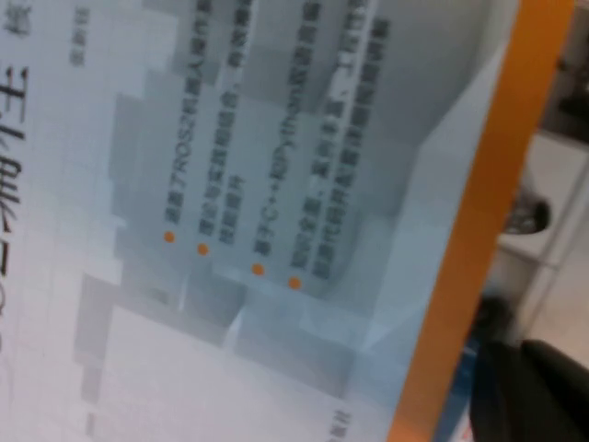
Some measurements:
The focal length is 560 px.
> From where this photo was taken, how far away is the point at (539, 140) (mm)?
120
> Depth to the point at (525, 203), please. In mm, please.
124
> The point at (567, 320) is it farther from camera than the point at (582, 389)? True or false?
true
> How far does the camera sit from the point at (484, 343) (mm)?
112
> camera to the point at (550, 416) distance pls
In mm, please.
86
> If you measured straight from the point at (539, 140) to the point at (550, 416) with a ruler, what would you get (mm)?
60
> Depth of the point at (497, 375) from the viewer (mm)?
102
